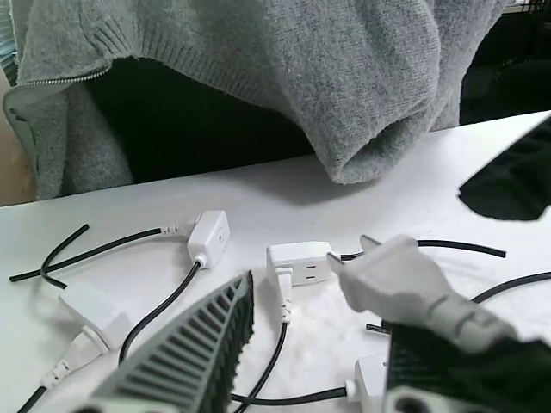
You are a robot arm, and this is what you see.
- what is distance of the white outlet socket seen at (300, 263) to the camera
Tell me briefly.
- Estimated at 25.5 cm.
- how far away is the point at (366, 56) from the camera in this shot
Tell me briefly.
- Around 28.6 cm.
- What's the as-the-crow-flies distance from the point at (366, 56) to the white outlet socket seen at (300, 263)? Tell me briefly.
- It's about 15.9 cm.
